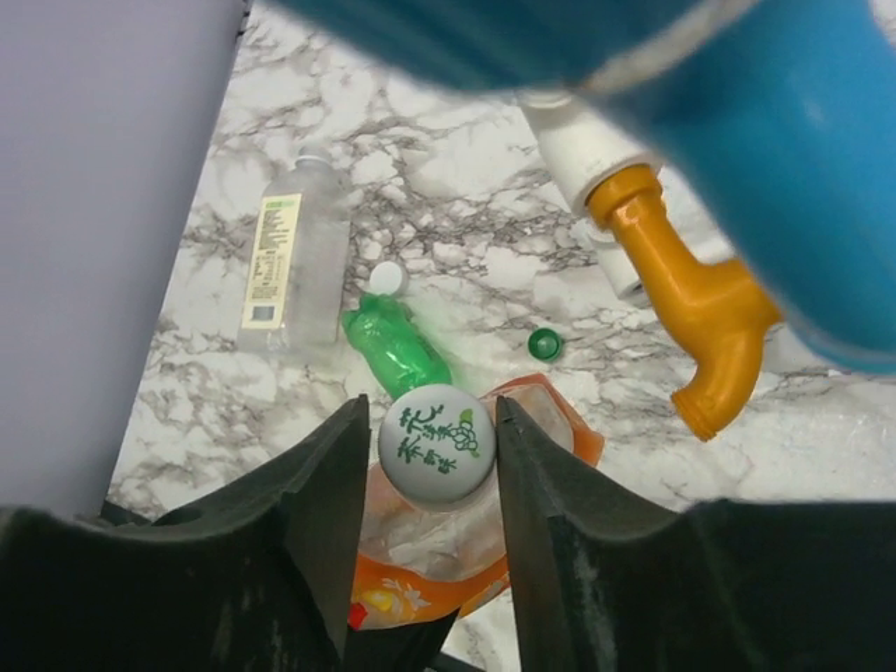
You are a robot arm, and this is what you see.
- So that the arms' paths don't cross, which object should the left-hand arm in the image handle, the orange fitting seen at 714,308 or the white cap seen at 437,433?
- The white cap.
- Sweeping the slim green bottle seen at 402,360 farther from the green cap seen at 546,343: fingers go on which side of the slim green bottle seen at 402,360, right or left, in the camera view?
- Right.
- If the column index for the slim green bottle seen at 402,360 were accidentally copied from the green cap seen at 546,343, would it be too large or too small, with columns numbered left to right?
- Too large.
- Pulled directly away from the camera, would the green cap seen at 546,343 lead the way ahead of the orange fitting seen at 714,308?
- Yes.
- To move the orange fitting seen at 714,308 farther from the frame's centre, would a right or left pan of the camera help?
- Left.
- Suppose the white cap seen at 437,433 were placed in the green cap seen at 546,343's spot. Would it appear smaller in the camera image than it does now?
- Yes.
